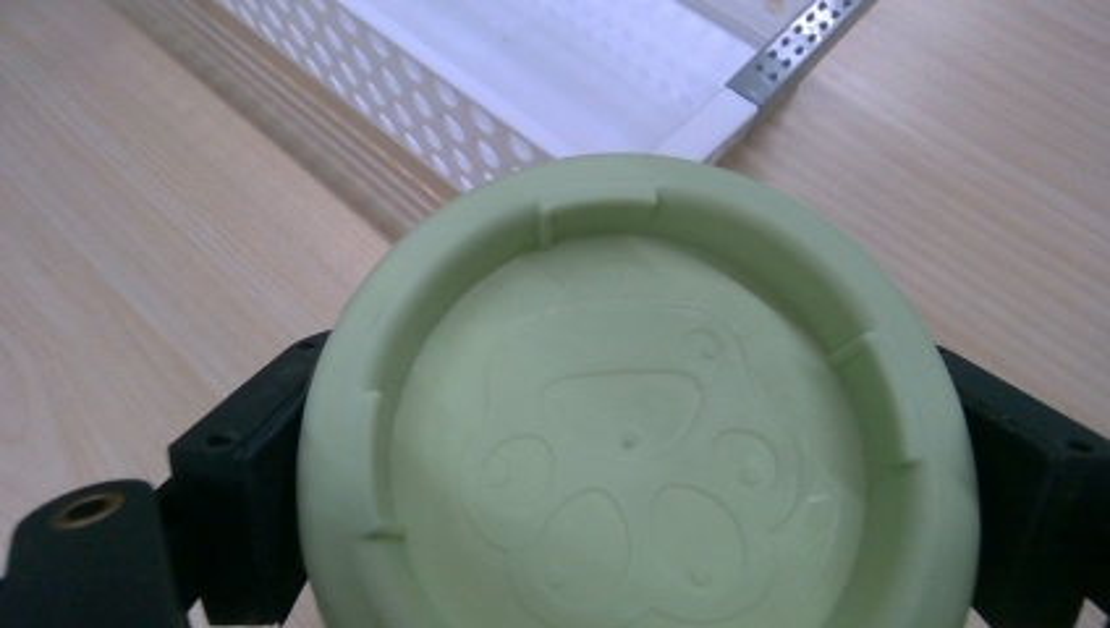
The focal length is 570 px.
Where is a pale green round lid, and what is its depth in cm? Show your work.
Location: (634, 438)
Endpoints: (312, 392), (951, 392)
Span in pixels = 951 - 312 = 639 px
Real span ≈ 7.8 cm
Distance from the camera = focal length · real span / span in pixels = 570 · 7.8 / 639 = 7.0 cm
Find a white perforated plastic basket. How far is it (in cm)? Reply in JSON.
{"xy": [595, 98], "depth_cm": 23.6}
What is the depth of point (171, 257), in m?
0.20
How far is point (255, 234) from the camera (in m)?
0.21
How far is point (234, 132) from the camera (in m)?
0.23
